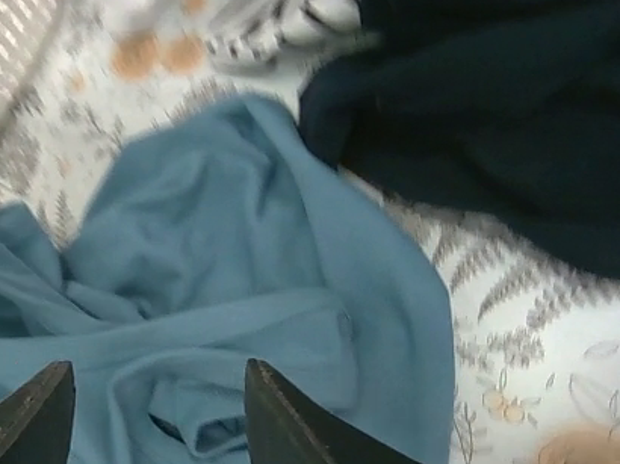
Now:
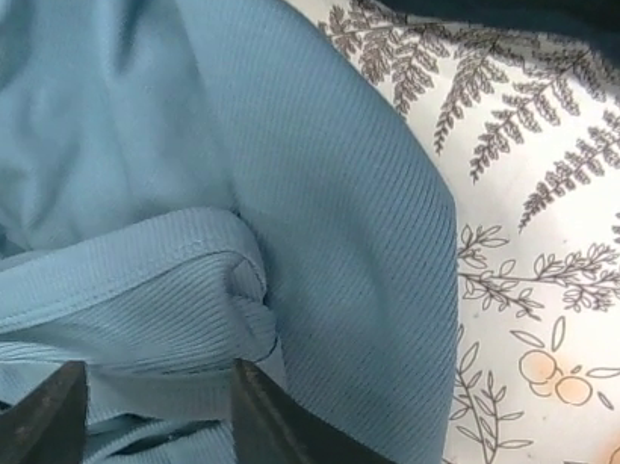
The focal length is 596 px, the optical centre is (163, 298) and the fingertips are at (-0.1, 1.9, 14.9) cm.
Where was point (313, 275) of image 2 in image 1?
[374, 331]
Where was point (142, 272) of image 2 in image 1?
[287, 315]
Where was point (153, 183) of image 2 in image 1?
[272, 279]
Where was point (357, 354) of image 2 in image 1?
[400, 381]
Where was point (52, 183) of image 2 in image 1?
[195, 286]
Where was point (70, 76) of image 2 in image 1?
[217, 223]
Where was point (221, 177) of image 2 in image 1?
[316, 278]
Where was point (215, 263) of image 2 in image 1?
[330, 312]
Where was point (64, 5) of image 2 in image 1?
[225, 182]
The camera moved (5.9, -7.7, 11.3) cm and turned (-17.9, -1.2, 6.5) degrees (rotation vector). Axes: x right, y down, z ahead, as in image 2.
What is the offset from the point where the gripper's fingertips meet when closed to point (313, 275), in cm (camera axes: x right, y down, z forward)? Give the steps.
Same point in image 1: (374, 331)
Lens distortion: small
Corrected for the turn = (374, 331) rotated by (17.9, 1.2, -6.5) degrees = (388, 115)
Parallax in y = 115 - 275 = -160 px
Pixels from centre = 115 - 298 = -183 px
Depth = (focal length · move down - pixels from centre · move ahead) / parallax = (596 · (-7.7) - (-183) · 11.3) / (-160) = (-4589.2 - (-2067.9)) / (-160) = -2521.3 / (-160) = 15.8 cm
Right of the camera = (x - centre x) · depth / focal length = (313 - 163) · 15.8 / 596 = 4.0 cm
Down from the camera = (y - centre y) · depth / focal length = (275 - 298) · 15.8 / 596 = -0.6 cm
Offset = (right, down, depth) - fingertips = (4.0, -0.6, 15.8) - (-0.1, 1.9, 14.9) = (4.1, -2.5, 0.9) cm
Between the fingers? no
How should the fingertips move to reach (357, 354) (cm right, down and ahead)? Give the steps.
Same point in image 1: (400, 381)
Lens distortion: small
Corrected for the turn = (400, 381) rotated by (17.9, 1.2, -6.5) degrees = (415, 165)
Parallax in y = 165 - 354 = -189 px
Pixels from centre = 165 - 298 = -133 px
Depth = (focal length · move down - pixels from centre · move ahead) / parallax = (596 · (-7.7) - (-133) · 11.3) / (-189) = (-4589.2 - (-1502.9)) / (-189) = -3086.3 / (-189) = 16.3 cm
Right of the camera = (x - centre x) · depth / focal length = (357 - 163) · 16.3 / 596 = 5.3 cm
Down from the camera = (y - centre y) · depth / focal length = (354 - 298) · 16.3 / 596 = 1.5 cm
Offset = (right, down, depth) - fingertips = (5.3, 1.5, 16.3) - (-0.1, 1.9, 14.9) = (5.4, -0.4, 1.4) cm
Between the fingers? no
